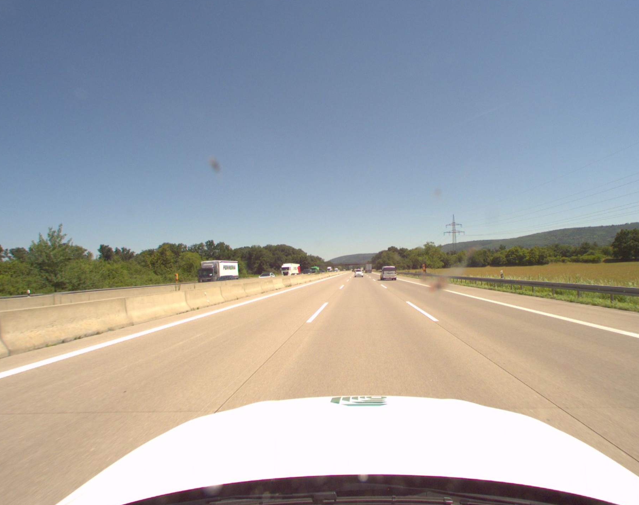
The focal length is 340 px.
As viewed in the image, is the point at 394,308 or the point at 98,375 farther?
the point at 394,308

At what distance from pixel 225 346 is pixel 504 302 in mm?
11745

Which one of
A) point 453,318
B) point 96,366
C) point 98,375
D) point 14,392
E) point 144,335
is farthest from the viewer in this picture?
point 453,318

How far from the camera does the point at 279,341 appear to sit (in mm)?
7464

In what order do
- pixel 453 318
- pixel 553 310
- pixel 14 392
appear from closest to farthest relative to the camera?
1. pixel 14 392
2. pixel 453 318
3. pixel 553 310

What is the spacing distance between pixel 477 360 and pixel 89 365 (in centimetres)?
640

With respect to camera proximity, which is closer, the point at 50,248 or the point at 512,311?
the point at 512,311

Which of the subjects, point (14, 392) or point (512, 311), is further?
point (512, 311)

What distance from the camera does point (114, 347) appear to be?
7458mm

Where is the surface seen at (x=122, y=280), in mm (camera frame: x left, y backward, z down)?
(26203, -49438, 3830)

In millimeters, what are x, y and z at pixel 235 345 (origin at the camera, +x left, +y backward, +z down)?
(1671, -7185, 1886)

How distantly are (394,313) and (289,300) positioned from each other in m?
7.35

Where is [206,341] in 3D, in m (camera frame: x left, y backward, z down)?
(2.41, -7.75, 1.94)

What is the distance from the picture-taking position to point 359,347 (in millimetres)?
6500

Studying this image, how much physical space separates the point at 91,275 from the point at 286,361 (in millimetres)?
48788

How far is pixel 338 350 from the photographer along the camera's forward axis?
6381 millimetres

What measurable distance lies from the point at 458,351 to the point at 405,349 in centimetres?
94

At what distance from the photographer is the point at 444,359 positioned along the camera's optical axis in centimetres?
549

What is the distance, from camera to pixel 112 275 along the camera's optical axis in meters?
49.4

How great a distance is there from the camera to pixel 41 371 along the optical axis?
5814 millimetres

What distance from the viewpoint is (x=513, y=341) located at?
6.50 meters

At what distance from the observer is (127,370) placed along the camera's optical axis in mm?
5666

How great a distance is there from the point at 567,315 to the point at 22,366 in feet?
42.6
